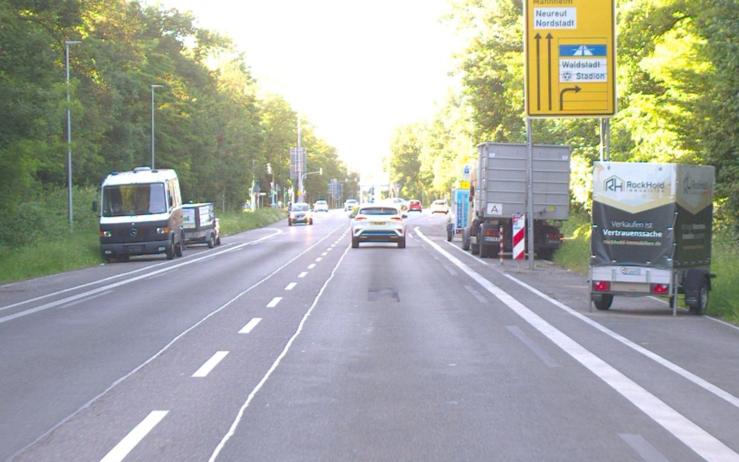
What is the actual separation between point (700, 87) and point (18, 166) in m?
25.5

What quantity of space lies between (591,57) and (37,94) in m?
27.9

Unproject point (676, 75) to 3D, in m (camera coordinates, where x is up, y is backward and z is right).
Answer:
(4.96, -65.61, 9.82)

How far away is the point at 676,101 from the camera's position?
2796 inches

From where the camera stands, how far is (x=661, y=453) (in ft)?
41.9

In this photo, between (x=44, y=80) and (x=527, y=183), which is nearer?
(x=527, y=183)

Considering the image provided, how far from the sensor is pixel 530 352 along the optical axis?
21614 mm

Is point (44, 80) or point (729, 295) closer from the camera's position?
point (729, 295)

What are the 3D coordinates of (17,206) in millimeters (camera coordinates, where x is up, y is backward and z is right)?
(873, -74162, -12673)

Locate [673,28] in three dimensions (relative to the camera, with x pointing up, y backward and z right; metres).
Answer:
(5.73, -58.38, 8.68)

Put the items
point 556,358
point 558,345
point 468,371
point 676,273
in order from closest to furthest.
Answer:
point 468,371
point 556,358
point 558,345
point 676,273

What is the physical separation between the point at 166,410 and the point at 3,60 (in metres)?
48.8

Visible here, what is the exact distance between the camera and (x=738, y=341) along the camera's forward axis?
24.0 m

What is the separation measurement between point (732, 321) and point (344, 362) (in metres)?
9.92

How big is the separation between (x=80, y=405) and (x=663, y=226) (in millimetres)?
14334

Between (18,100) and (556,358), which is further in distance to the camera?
(18,100)

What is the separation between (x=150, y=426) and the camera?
46.6ft

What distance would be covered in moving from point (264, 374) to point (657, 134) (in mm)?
53292

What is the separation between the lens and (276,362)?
19.8 metres

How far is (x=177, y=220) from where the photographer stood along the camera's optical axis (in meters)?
60.4

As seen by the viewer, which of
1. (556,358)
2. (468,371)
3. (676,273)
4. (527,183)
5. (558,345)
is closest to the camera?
(468,371)

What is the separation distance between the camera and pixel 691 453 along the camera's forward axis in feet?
41.8

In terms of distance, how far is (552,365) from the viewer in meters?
19.9
